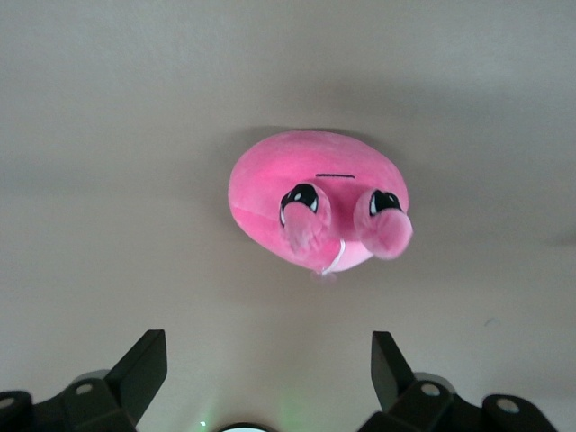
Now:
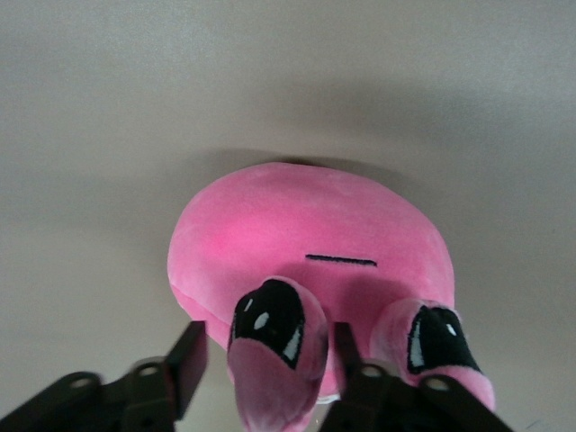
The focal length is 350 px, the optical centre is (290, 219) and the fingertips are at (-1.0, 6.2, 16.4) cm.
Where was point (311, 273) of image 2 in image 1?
[319, 185]
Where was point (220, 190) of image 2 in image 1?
[261, 147]
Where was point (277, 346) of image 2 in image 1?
[307, 204]
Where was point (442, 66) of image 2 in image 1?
[393, 63]
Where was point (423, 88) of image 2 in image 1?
[383, 78]
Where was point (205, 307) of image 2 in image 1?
[259, 213]
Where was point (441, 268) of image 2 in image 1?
[395, 184]
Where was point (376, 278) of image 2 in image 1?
[354, 183]
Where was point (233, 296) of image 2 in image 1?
[276, 204]
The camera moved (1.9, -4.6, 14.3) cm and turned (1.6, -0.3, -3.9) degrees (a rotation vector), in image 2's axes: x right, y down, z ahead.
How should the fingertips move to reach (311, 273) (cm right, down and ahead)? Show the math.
Match in image 1: (319, 185)
Lens distortion: small
Without the rotation = (319, 185) rotated by (-1.6, 0.3, 3.9) degrees = (323, 197)
Parallax in y = 197 - 273 = -76 px
Pixels from centre = 197 - 219 = -22 px
Depth = (focal length * move down - pixels from centre * move ahead) / parallax = (350 * (-4.6) - (-22) * 14.3) / (-76) = (-1610 - (-314.6)) / (-76) = -1295.4 / (-76) = 17.0 cm
Right of the camera = (x - centre x) * depth / focal length = (311 - 290) * 17.0 / 350 = 1.0 cm
Down from the camera = (y - centre y) * depth / focal length = (273 - 219) * 17.0 / 350 = 2.6 cm
From the fingertips = (right, down, depth) - fingertips = (1.0, 2.6, 17.0) - (-1.0, 6.2, 16.4) = (2.0, -3.6, 0.6) cm
Would closing now pinch that exact spot? no
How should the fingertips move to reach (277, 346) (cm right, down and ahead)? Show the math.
Match in image 1: (307, 204)
Lens distortion: small
Without the rotation = (307, 204) rotated by (-1.6, 0.3, 3.9) degrees = (309, 215)
Parallax in y = 215 - 346 = -131 px
Pixels from centre = 215 - 219 = -4 px
Depth = (focal length * move down - pixels from centre * move ahead) / parallax = (350 * (-4.6) - (-4) * 14.3) / (-131) = (-1610 - (-57.2)) / (-131) = -1552.8 / (-131) = 11.9 cm
Right of the camera = (x - centre x) * depth / focal length = (277 - 290) * 11.9 / 350 = -0.4 cm
Down from the camera = (y - centre y) * depth / focal length = (346 - 219) * 11.9 / 350 = 4.3 cm
From the fingertips = (right, down, depth) - fingertips = (-0.4, 4.3, 11.9) - (-1.0, 6.2, 16.4) = (0.6, -1.9, -4.5) cm
Would closing now pinch that exact spot? no
